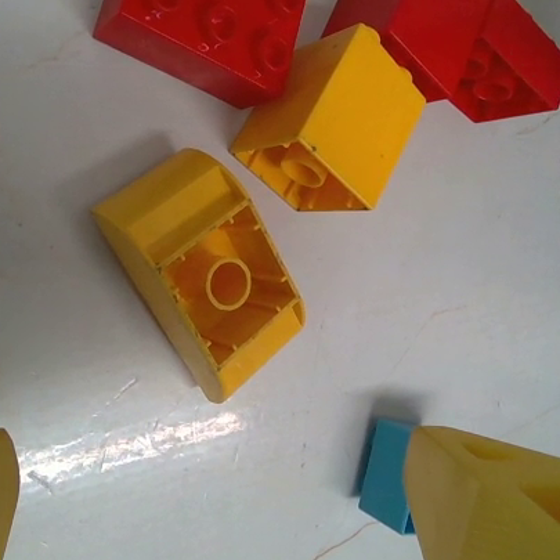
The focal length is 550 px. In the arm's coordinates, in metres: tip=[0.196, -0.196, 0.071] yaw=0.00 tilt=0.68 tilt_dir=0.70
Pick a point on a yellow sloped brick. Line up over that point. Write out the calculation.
Yellow sloped brick: pixel (201, 275)
Spot straight below the gripper: (94, 382)
Error right in the picture ~ 0.021 m
Error up in the picture ~ 0.028 m
Picture right, in the arm's axes = (cos(yaw), sin(yaw)) = (cos(0.00), sin(0.00)) = (1.000, 0.000)
Picture up, in the arm's axes = (-sin(yaw), cos(yaw)) = (0.000, 1.000)
Move = error right * picture right + error up * picture up = 0.021 * (1.000, 0.000) + 0.028 * (0.000, 1.000) = (0.021, 0.028) m
New position = tip + move = (0.196, -0.196) + (0.021, 0.028) = (0.217, -0.168) m
Length of the move = sqrt(0.021**2 + 0.028**2) = 0.035 m
Lined up to begin with (within 0.02 m)? 0.035 >= 0.02, so no
